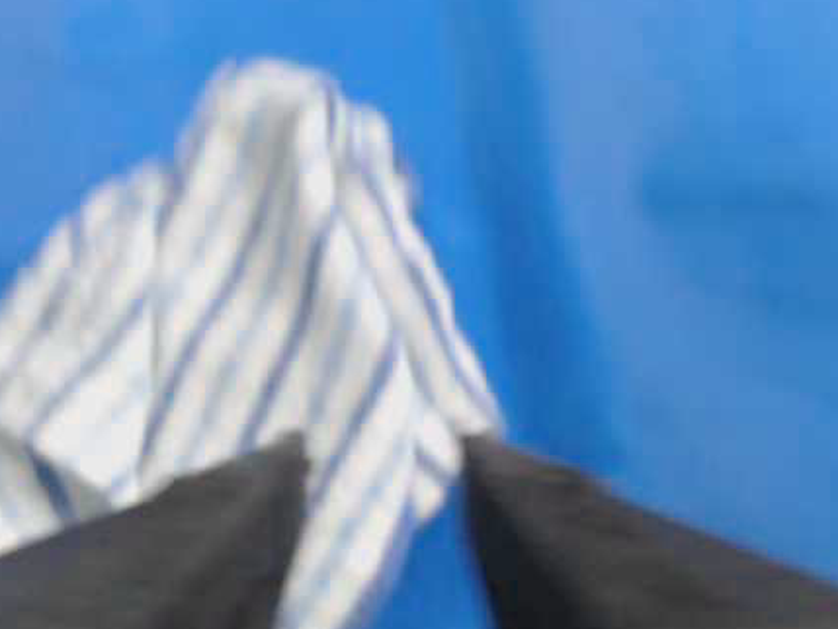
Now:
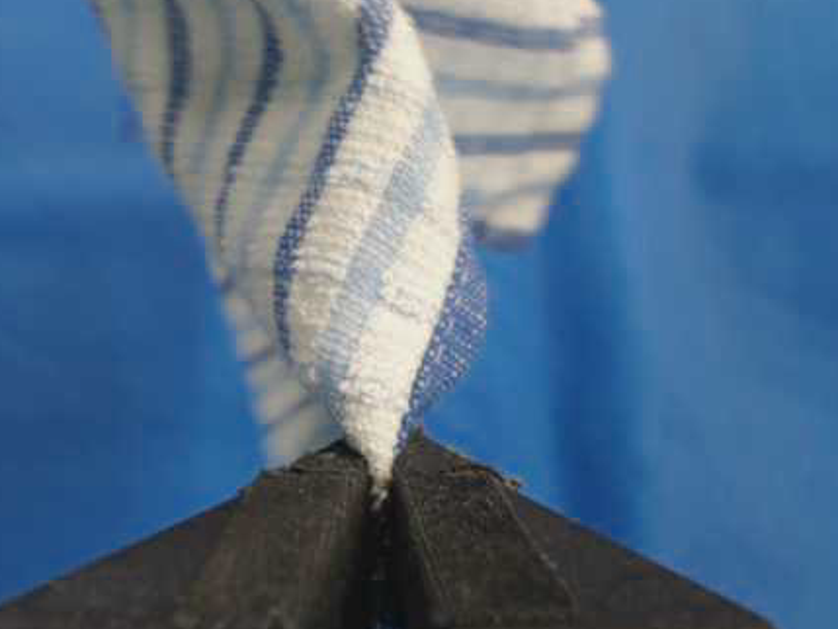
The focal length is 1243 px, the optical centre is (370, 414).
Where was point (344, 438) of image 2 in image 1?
moved
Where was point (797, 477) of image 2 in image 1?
[753, 440]
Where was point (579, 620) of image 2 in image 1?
on the gripper
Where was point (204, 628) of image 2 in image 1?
on the gripper
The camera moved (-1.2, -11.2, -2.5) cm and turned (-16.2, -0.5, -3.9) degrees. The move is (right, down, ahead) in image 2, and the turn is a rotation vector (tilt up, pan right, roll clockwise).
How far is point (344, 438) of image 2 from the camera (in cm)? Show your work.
In image 1: it moved, so can't triangulate
Depth by eye ≈ 14.9 cm
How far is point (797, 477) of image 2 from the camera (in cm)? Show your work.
In image 1: (753, 440)
Lens distortion: small
Without the rotation = (753, 440) rotated by (16.2, 0.5, 3.9) degrees = (787, 109)
Parallax in y = 109 − 477 = -368 px
Pixels from centre = 109 − 414 = -305 px
Depth = (focal length × move down − pixels from centre × move ahead) / parallax = (1243 × (-11.2) − (-305) × (-2.5)) / (-368) = (-13921.6 − 762.5) / (-368) = -14684.1 / (-368) = 39.9 cm
